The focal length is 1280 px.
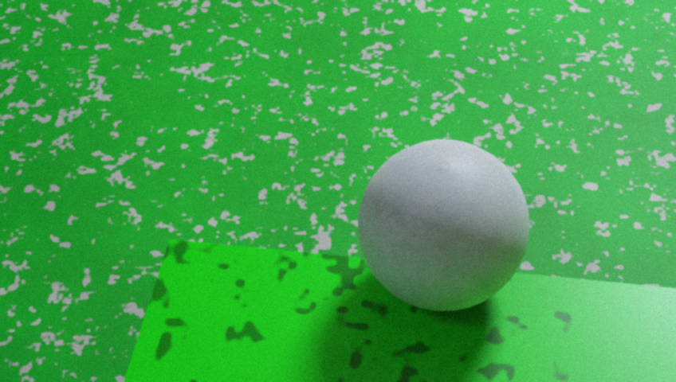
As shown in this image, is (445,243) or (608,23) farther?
(608,23)

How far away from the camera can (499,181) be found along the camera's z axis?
335mm

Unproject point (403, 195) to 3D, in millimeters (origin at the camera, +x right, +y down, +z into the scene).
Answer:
(17, 1, 331)

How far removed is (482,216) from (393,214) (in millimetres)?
23

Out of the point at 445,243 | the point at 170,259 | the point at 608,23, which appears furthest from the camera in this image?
the point at 608,23

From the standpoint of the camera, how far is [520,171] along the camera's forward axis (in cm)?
39.6

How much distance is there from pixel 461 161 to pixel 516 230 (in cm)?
2.3

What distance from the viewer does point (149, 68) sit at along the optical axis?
1.426 feet

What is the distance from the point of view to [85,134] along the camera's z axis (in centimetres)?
41.3

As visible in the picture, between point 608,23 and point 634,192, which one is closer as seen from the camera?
point 634,192

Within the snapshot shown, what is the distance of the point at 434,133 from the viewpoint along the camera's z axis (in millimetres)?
409

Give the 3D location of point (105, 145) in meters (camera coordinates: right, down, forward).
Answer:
(-0.075, -0.015, 0.409)

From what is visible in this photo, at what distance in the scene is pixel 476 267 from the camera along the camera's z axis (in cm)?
33.0

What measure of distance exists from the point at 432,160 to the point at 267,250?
0.219 feet

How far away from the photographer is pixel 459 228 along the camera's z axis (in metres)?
0.327

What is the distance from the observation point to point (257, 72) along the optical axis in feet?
1.415

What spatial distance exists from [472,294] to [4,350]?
130mm

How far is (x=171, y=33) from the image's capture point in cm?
44.7

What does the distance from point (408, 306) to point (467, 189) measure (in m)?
0.048

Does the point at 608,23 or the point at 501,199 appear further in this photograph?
the point at 608,23

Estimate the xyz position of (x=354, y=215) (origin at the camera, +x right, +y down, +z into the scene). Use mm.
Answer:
(5, 7, 385)

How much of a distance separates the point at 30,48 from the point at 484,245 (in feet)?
0.640

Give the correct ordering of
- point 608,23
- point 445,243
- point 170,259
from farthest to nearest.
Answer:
1. point 608,23
2. point 170,259
3. point 445,243
